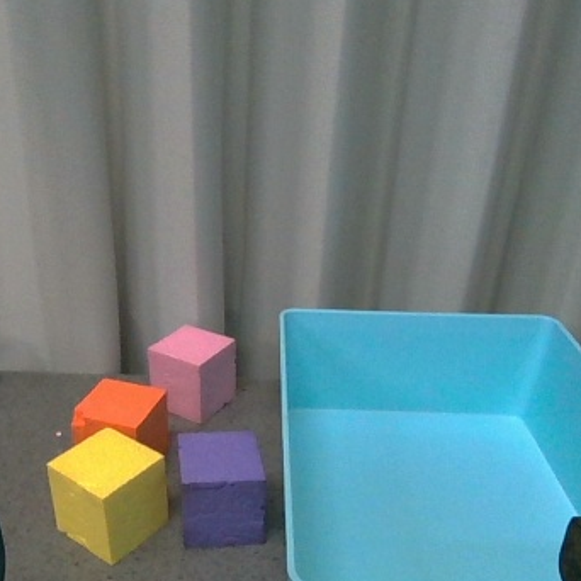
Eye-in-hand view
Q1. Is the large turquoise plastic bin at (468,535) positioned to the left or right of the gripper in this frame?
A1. right

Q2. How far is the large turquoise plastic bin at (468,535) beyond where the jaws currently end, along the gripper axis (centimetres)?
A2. 29.5 centimetres

